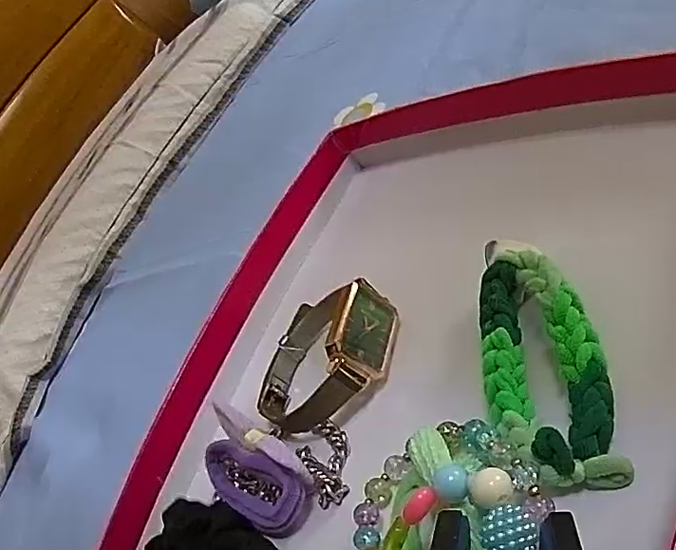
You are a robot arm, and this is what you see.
- From point (42,350), how far is the white pillow at (119,220), in cm? Number only.
= 14.2
- From point (401,444), how far is point (107,302), in cm? Number only.
= 38.3
- From point (611,262), how far is point (389,396), in cm? Number only.
= 8.7
- From point (402,112), how far is point (125,506), in cm? Number only.
= 21.9
- I want the one farther from the camera, the white pillow at (119,220) or point (402,112).
= white pillow at (119,220)
- Which is closer to where the photo was taken from, point (42,350) or point (401,444)?
= point (401,444)
- camera to point (125,506) distance pls
Report lengths in cm. Number only.
= 22.6
